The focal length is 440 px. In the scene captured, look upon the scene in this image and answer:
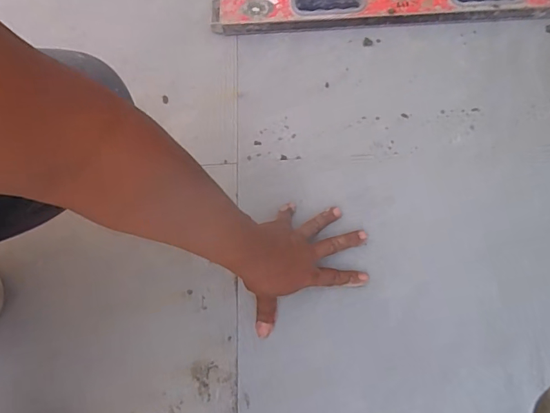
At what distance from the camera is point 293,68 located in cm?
65.3

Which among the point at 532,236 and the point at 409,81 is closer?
the point at 532,236

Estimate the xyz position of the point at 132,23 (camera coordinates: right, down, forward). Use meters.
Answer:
(-0.225, -0.290, 0.693)

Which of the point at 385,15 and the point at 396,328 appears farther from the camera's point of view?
the point at 385,15

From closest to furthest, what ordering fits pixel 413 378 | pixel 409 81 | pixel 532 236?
pixel 413 378, pixel 532 236, pixel 409 81

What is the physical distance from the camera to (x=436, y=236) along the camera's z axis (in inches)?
22.05

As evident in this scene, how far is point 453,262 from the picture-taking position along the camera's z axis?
0.549 meters

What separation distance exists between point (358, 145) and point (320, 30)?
7.81 inches

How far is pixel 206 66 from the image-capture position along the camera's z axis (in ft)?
2.196

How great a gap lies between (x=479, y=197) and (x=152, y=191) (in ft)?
1.444

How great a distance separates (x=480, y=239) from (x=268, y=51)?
1.320ft

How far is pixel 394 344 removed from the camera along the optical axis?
516mm

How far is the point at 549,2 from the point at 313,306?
569 mm

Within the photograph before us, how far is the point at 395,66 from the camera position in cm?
64.0

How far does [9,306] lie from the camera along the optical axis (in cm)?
56.0

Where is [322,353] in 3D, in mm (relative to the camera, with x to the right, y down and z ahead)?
(56, 171, 522)

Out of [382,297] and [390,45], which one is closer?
[382,297]

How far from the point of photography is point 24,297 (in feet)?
1.851

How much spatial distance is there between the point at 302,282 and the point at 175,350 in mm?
175

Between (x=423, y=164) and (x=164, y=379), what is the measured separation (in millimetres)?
425

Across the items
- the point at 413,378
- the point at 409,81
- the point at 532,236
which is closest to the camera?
the point at 413,378

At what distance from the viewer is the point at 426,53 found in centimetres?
64.7

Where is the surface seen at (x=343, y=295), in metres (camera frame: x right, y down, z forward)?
(0.084, 0.108, 0.537)
